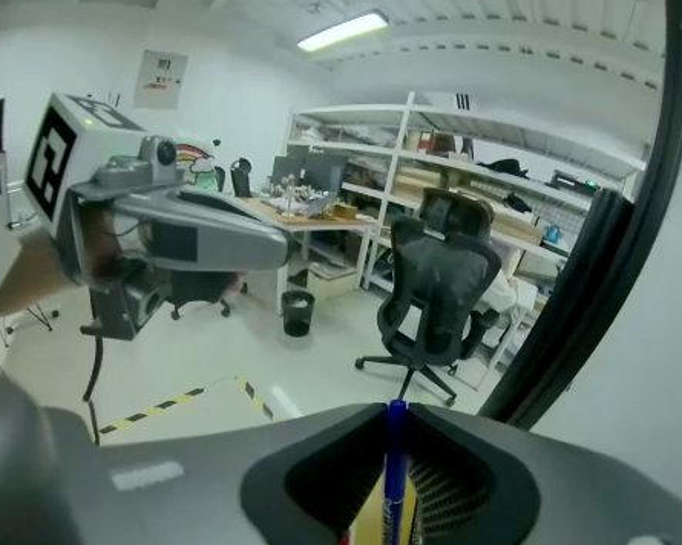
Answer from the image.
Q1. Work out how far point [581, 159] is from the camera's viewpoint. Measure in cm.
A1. Around 112.7 centimetres

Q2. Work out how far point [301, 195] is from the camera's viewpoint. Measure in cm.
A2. Around 221.6 centimetres

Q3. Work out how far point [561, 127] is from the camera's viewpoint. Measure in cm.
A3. Around 233.4 centimetres

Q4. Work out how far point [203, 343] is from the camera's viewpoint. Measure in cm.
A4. Around 143.1 centimetres

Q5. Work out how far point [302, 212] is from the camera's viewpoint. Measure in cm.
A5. Around 180.3 centimetres

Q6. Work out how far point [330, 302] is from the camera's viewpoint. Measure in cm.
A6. Around 211.1 centimetres

